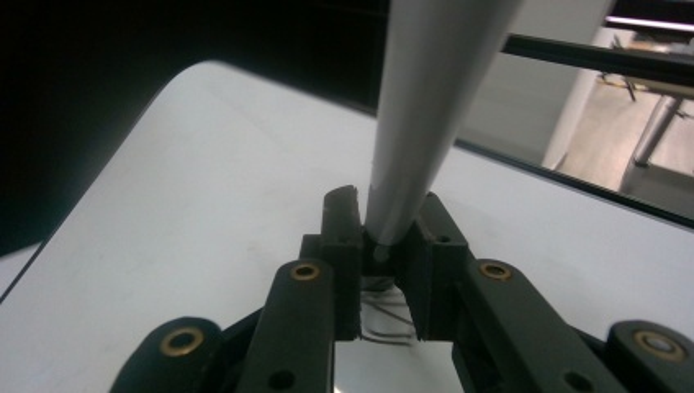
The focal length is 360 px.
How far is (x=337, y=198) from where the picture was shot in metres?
0.10

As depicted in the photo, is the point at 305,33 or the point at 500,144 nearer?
the point at 305,33

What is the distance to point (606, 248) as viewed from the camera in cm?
9.9

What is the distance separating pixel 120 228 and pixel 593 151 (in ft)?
8.45

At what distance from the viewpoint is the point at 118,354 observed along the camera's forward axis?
0.491 feet

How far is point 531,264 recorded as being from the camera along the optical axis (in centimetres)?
10.4

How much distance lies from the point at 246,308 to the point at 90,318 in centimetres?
8.7

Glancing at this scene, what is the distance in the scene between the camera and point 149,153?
0.20m

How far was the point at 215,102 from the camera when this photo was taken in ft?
0.63

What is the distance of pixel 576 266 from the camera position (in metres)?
0.10

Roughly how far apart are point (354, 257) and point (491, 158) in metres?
0.07

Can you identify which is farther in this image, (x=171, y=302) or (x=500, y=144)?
(x=500, y=144)

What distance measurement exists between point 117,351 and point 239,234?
0.239ft

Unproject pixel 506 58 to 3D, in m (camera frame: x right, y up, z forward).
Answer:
(0.582, 0.501, 1.286)

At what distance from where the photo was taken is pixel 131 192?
0.619ft

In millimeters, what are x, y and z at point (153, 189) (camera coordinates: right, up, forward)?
(-100, 4, 183)

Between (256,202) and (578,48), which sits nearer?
(256,202)
